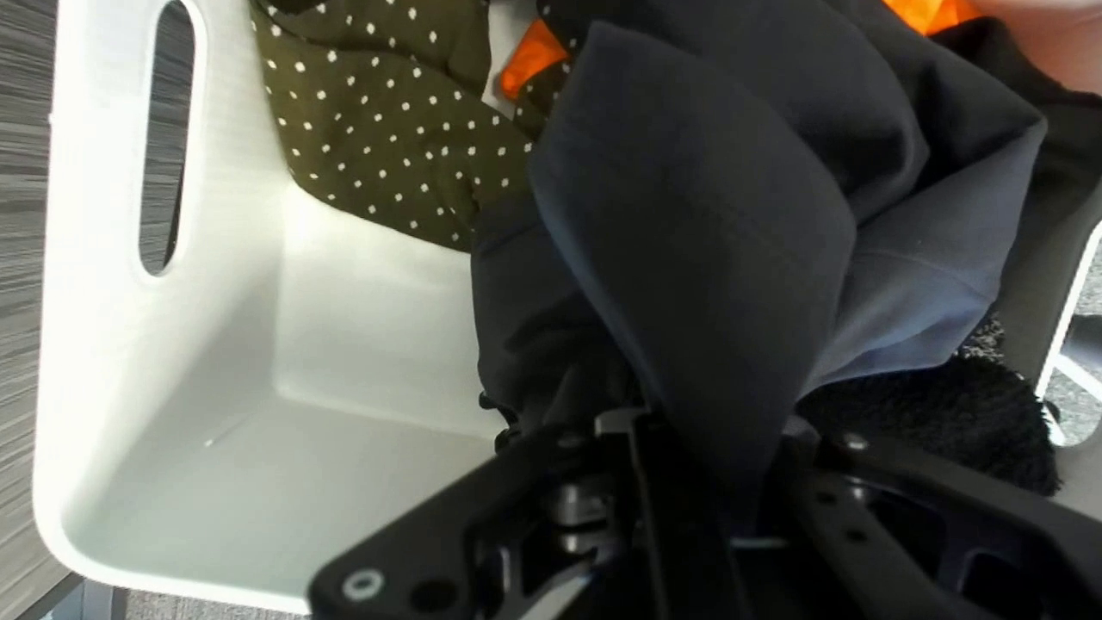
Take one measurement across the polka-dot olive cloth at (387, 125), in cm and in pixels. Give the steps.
Real span ≈ 10.9 cm
Edges: (276, 125), (520, 125)
Apparent span = 520 - 276 = 244 px
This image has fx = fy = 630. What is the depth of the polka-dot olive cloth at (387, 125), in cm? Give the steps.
Depth = focal length × real span / apparent span = 630 × 10.9 / 244 = 28.1 cm
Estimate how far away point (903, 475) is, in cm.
11.0
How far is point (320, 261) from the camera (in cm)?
34.6
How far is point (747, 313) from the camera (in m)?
0.114
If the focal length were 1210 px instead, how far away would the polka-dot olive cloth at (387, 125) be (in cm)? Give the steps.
Depth = focal length × real span / apparent span = 1210 × 10.9 / 244 = 54.1 cm
